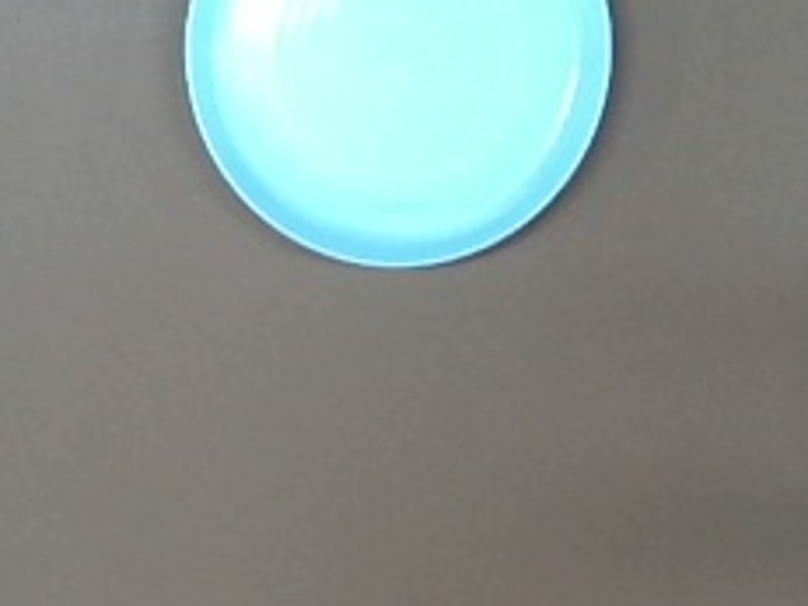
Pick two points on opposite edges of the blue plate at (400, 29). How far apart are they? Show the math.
Real size: about 18.5 cm
Edge pixels: (187, 49), (610, 49)
Size in the image = 610 - 187 = 423 px
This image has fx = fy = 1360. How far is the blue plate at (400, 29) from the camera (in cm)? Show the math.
Distance from the camera = focal length * real size / size in the image = 1360 * 18.5 / 423 = 59.5 cm
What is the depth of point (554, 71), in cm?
59.5
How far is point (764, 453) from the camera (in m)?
0.63
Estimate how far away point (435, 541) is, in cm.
64.8
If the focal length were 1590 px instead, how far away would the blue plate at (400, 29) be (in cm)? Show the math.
Distance from the camera = focal length * real size / size in the image = 1590 * 18.5 / 423 = 69.5 cm
